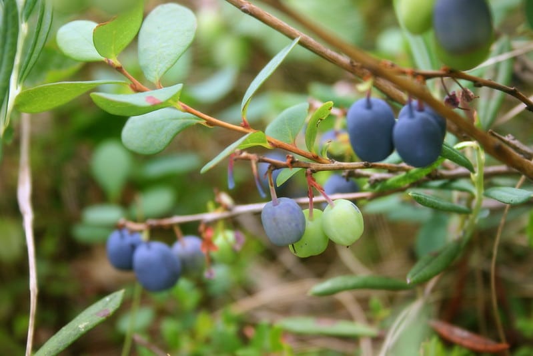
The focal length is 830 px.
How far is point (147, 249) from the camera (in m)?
0.213
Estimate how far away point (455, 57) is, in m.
0.131
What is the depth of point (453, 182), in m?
0.196
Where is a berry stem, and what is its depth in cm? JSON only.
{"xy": [271, 187], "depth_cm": 16.2}
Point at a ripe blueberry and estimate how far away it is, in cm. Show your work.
Pixel: (371, 129)
Opposite edges: (367, 97), (374, 161)
Size in pixels = √((374 − 367)² + (161 − 97)²) = 64 px
Physical size ≈ 1.2 cm
Distance = focal length × physical size ÷ size in pixels = 830 × 1.2 ÷ 64 = 15.6 cm
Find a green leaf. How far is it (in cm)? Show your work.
Pixel: (55, 95)
Opposite edges: (15, 104), (127, 83)
Size in pixels = √((127 − 15)² + (104 − 83)²) = 114 px
Physical size ≈ 2.2 cm
Distance = focal length × physical size ÷ size in pixels = 830 × 2.2 ÷ 114 = 16.0 cm
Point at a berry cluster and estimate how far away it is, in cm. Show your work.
Pixel: (314, 222)
Opposite edges: (265, 232), (359, 212)
Size in pixels = √((359 − 265)² + (232 − 212)²) = 96 px
Physical size ≈ 1.8 cm
Distance = focal length × physical size ÷ size in pixels = 830 × 1.8 ÷ 96 = 15.6 cm
